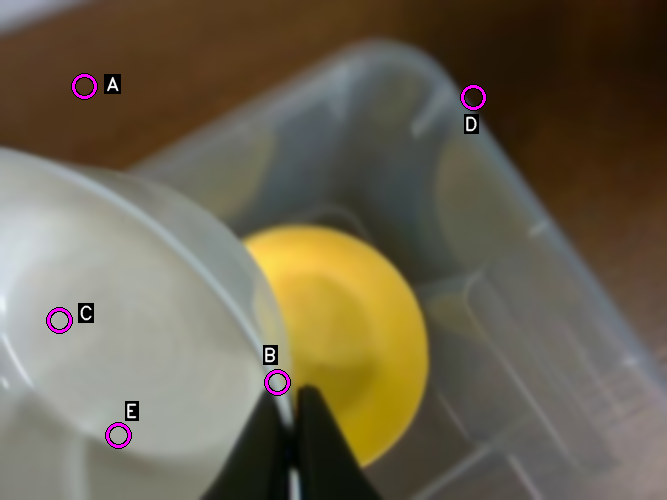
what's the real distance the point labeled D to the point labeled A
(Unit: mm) 270
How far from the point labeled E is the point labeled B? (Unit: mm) 82
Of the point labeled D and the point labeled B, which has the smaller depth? point labeled B
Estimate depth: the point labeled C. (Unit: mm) 124
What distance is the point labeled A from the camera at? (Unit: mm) 294
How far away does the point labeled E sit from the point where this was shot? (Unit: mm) 131
